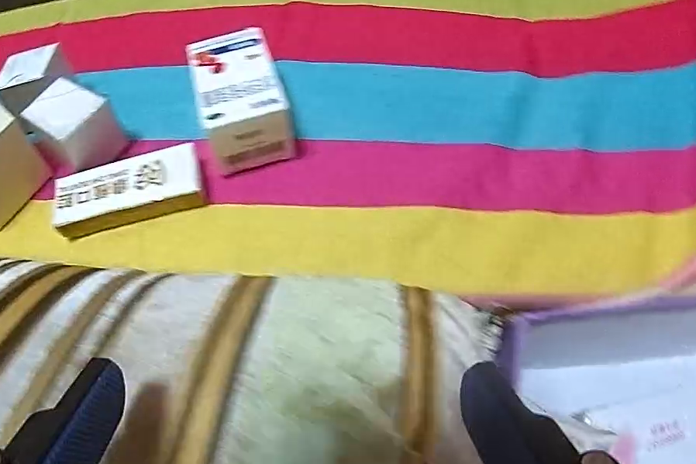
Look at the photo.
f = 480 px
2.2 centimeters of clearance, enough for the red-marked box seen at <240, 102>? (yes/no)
no
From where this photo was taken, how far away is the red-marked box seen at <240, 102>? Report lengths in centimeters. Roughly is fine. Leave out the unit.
22
